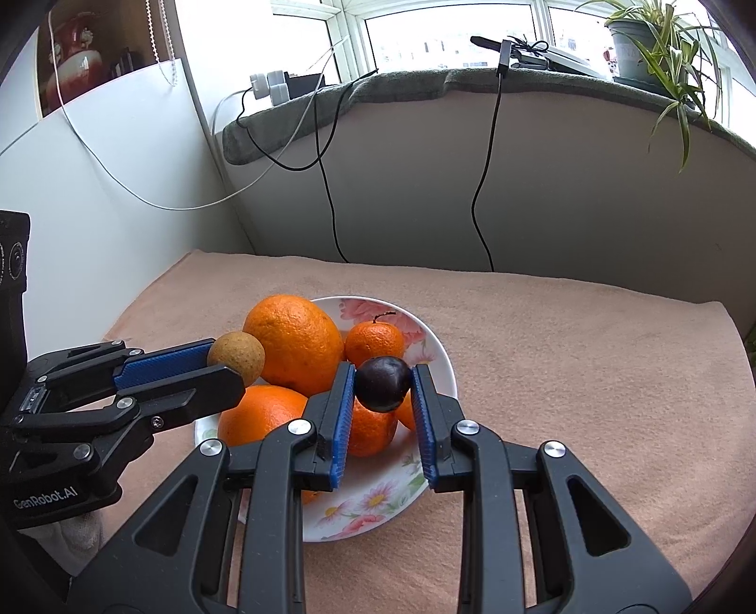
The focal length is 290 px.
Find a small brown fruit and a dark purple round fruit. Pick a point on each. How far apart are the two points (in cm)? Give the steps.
Small brown fruit: at (237, 350), depth ≈ 10.9 cm
Dark purple round fruit: at (384, 378), depth ≈ 10.9 cm
Gap across the image ≈ 6.2 cm
Depth gap = 10.9 - 10.9 = 0.0 cm
Total distance = √(gap across the image² + depth gap²) = √(6.2² + 0.0²) = 6.2 cm
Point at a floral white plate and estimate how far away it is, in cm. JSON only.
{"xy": [382, 484], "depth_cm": 13.0}
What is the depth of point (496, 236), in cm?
36.9
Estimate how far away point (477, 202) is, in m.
0.350
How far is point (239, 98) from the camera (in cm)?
46.0
